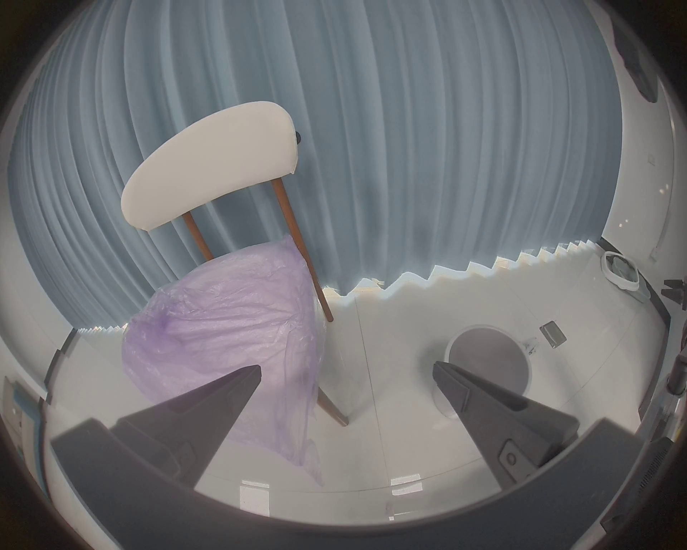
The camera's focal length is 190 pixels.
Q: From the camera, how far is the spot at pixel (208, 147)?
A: 0.270 m.
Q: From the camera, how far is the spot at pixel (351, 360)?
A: 0.646 m.
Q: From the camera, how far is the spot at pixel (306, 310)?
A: 0.262 m.
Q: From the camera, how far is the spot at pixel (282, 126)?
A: 0.256 m.
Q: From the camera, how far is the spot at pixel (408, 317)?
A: 0.761 m.
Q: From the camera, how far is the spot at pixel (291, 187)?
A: 0.559 m.
